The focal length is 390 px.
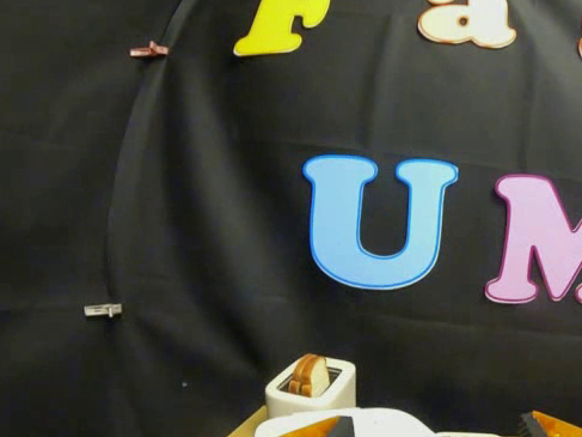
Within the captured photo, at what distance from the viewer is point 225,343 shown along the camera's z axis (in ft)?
2.929

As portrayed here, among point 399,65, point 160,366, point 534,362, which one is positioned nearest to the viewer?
point 534,362

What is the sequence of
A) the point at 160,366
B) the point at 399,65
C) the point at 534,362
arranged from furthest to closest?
the point at 160,366, the point at 399,65, the point at 534,362

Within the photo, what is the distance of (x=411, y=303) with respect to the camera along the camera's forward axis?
0.730 m

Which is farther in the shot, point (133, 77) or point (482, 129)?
point (133, 77)

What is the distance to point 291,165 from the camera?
84.4 centimetres

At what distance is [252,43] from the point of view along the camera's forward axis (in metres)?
0.908

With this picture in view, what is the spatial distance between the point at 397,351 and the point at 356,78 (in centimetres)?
68.3

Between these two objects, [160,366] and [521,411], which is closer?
[521,411]

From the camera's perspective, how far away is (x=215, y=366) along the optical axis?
2.925 feet

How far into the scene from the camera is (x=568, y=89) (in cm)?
61.2

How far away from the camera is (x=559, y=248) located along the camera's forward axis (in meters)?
0.612

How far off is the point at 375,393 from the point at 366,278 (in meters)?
0.300

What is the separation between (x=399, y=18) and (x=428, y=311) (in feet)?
2.500

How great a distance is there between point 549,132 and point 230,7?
93.0cm

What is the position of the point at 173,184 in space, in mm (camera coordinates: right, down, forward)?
(-302, -95, 937)

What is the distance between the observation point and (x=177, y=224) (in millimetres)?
932

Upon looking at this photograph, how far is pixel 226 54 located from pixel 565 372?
3.957 feet

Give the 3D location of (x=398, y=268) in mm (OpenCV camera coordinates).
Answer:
(215, 115, 741)

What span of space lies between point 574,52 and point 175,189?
1006mm

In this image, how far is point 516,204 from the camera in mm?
655

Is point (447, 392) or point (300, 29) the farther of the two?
point (300, 29)

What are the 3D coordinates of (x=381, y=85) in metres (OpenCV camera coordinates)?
(0.178, -0.332, 0.777)
